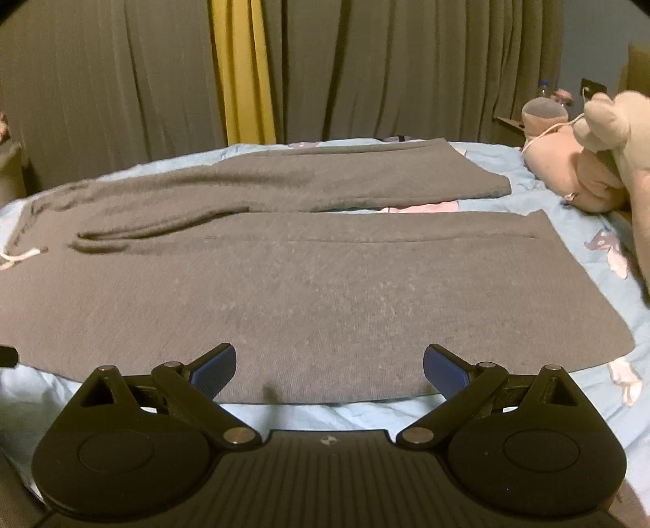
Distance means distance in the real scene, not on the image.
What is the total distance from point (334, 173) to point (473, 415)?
15.99 inches

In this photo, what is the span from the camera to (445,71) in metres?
1.025

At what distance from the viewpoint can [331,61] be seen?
3.293ft

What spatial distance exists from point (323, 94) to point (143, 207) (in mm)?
1021

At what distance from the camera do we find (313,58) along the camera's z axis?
3.270 ft

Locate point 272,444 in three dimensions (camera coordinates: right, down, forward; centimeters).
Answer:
(-1.2, 3.4, 5.4)

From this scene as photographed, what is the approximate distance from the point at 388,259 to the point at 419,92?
1.169 meters

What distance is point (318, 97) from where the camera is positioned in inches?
43.63

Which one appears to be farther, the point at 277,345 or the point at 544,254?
the point at 544,254

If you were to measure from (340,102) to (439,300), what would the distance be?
1164mm

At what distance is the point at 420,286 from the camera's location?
0.269 metres

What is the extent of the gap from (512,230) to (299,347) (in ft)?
0.974

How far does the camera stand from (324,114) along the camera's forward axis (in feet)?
3.785

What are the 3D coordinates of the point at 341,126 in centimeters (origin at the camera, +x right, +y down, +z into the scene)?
(5.0, -65.0, 119.9)

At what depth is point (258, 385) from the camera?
0.201 m

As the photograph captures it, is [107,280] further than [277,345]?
Yes

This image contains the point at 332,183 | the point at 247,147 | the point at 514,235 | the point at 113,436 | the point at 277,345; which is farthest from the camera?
the point at 247,147

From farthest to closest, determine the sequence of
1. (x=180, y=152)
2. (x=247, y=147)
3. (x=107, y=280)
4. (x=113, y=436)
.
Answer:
(x=180, y=152), (x=247, y=147), (x=107, y=280), (x=113, y=436)

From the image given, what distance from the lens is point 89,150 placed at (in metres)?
1.052

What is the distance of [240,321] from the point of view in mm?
244

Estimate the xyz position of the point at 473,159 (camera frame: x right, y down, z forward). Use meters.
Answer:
(0.302, -0.246, 0.550)

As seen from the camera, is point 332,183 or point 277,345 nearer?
point 277,345

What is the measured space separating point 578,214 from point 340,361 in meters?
0.499
